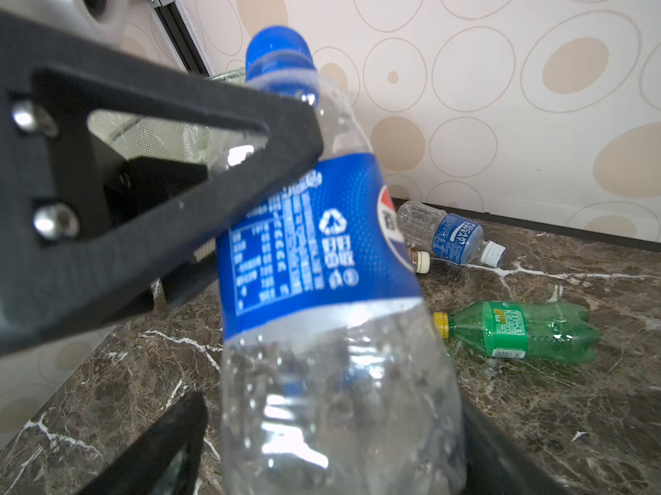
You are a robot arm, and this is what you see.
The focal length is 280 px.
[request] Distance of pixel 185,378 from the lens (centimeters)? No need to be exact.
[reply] 43 centimeters
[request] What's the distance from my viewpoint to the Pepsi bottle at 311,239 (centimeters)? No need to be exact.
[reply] 8 centimeters
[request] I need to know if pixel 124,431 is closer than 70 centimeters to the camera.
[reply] yep
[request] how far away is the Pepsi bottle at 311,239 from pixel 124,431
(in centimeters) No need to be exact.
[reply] 51 centimeters
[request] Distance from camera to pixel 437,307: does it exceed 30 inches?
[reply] nope
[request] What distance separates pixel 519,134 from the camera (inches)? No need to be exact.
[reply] 16 inches
